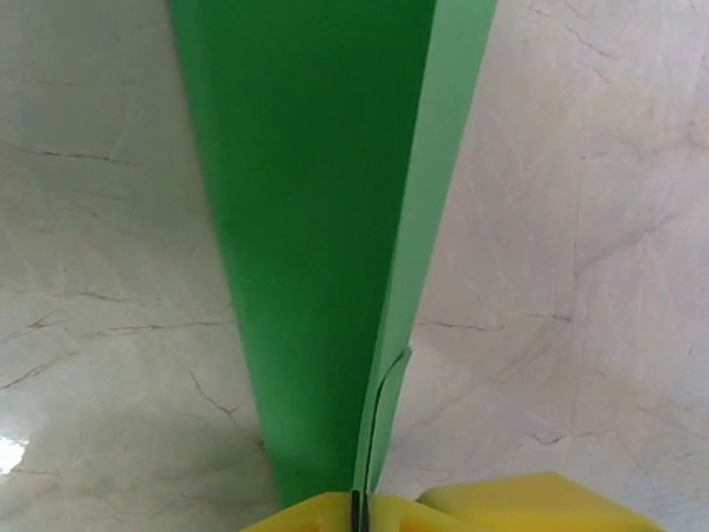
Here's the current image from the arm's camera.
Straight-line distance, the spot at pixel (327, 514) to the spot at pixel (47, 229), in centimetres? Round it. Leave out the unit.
7

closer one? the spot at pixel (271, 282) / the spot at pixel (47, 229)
spot at pixel (47, 229)

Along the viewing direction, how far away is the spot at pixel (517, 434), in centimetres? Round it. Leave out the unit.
23

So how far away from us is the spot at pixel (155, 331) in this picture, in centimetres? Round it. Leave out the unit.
13

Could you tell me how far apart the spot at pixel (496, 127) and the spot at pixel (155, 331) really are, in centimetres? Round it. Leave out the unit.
10

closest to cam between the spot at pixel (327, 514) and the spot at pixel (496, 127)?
spot at pixel (327, 514)

